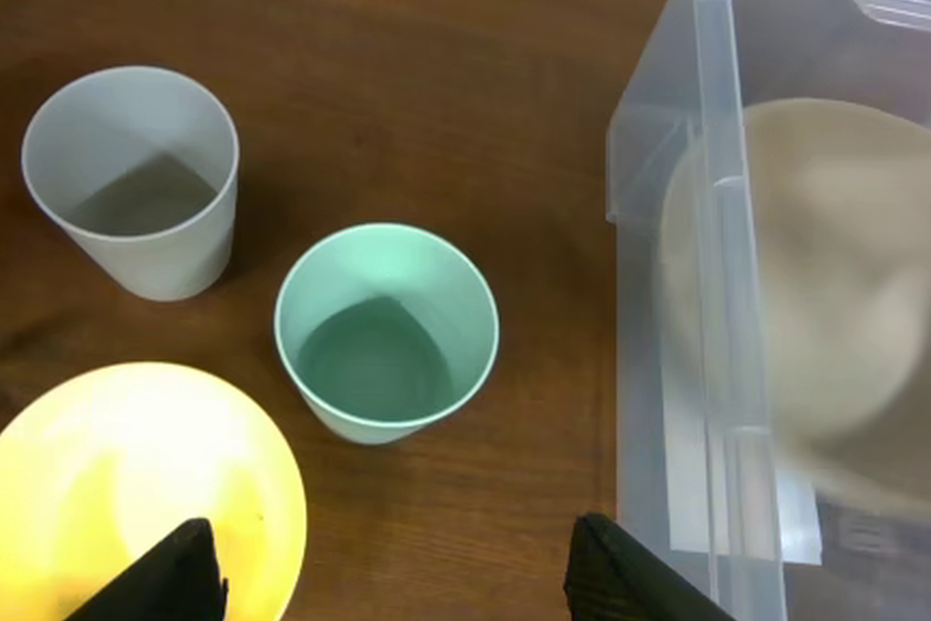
> How far forward must the end effector still travel before its fingertips come level with the yellow bowl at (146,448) in centimetres?
16.6
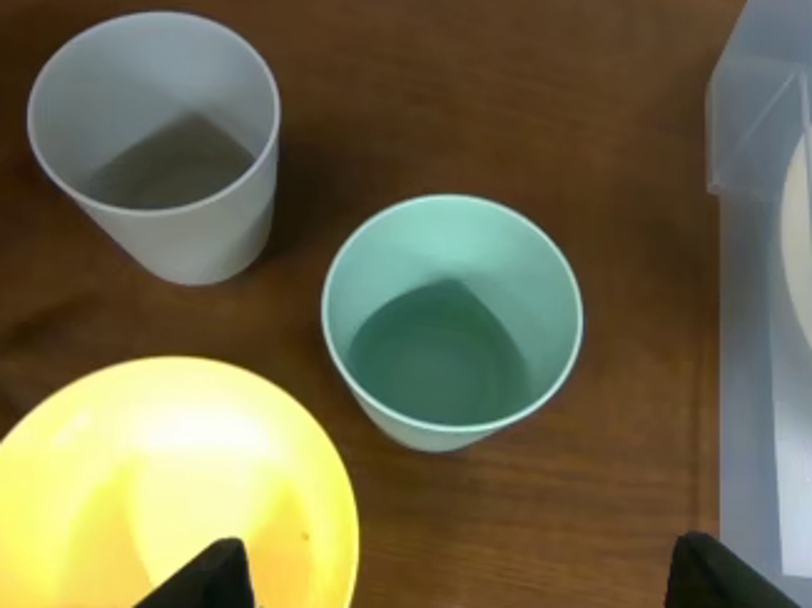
> How far forward must the end effector still travel before its fingertips come level with the yellow bowl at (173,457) in centimetres?
16.5
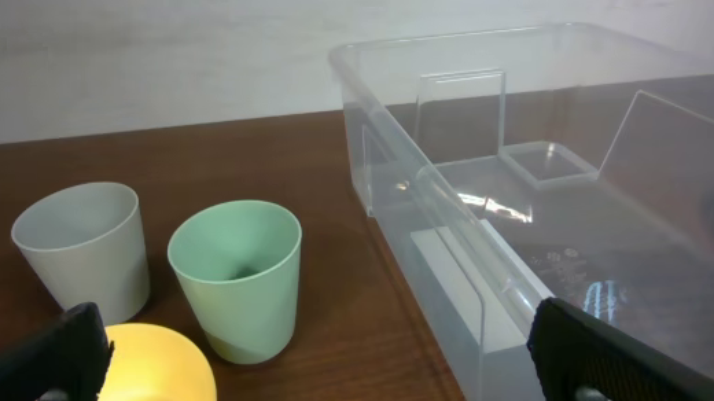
> How far forward must the end effector still travel before its fingertips come level with the mint cup at (235,243) in centimetres?
18.2
